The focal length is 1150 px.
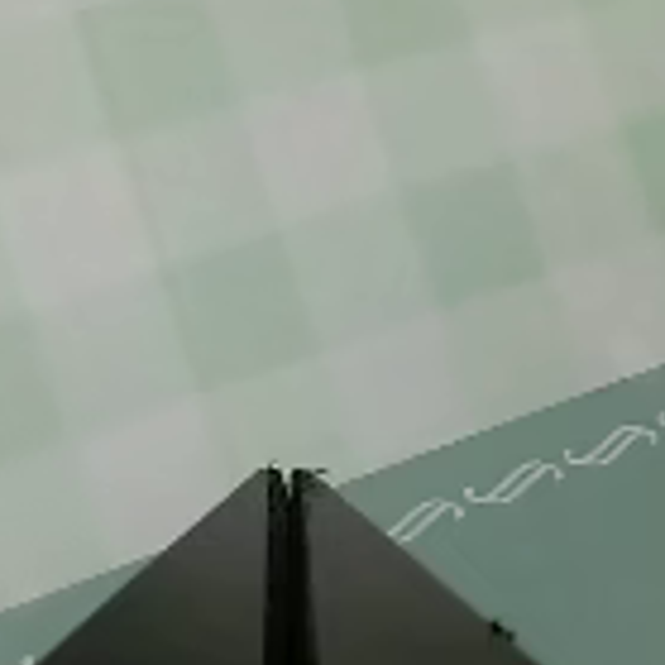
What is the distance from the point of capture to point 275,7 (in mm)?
348

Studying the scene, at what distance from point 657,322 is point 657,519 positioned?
0.06m

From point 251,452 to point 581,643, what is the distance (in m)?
0.12

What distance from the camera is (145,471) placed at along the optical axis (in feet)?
1.08

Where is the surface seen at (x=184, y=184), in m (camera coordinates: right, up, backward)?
(-0.044, 0.044, -0.338)

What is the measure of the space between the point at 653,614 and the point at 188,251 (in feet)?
0.61

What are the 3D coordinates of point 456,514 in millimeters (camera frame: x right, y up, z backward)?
(38, -56, -353)

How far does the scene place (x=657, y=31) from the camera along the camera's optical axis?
37.9 centimetres

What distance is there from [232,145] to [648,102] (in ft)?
0.45

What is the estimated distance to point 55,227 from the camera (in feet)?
1.08

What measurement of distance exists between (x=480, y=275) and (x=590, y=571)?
0.10 metres

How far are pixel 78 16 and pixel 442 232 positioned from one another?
0.13 m

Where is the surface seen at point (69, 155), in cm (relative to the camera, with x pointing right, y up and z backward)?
(-7.6, 5.1, -33.0)

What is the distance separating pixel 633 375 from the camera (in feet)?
1.21

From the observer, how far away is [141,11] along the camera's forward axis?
0.34 meters

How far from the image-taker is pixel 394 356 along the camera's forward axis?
1.150 ft

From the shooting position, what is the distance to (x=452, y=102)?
0.36 meters

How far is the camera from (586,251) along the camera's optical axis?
0.37m
